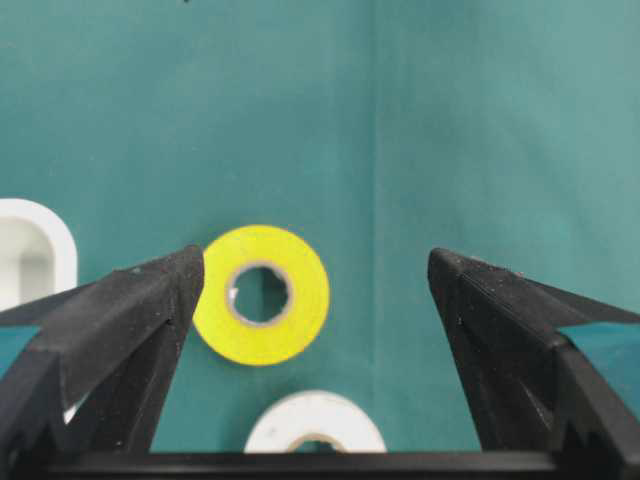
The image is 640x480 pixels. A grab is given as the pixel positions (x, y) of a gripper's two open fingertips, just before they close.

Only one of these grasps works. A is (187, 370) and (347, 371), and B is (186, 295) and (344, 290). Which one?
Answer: B

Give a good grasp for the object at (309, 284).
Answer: [[189, 335], [334, 262]]

